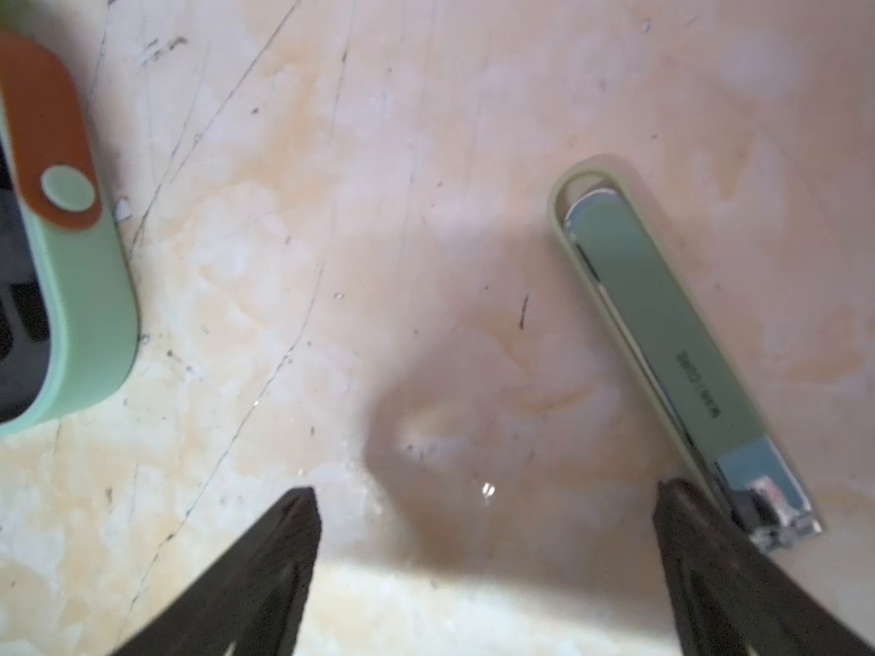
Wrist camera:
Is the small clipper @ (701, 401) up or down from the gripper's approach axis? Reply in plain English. For pointing at the small clipper @ (701, 401), the required vertical shift in gripper coordinates is up.
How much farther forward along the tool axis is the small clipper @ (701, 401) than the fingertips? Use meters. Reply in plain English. Depth-wise, along the approach, the small clipper @ (701, 401) lies in front of the fingers by 0.011 m.
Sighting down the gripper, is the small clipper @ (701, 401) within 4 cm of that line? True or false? False.
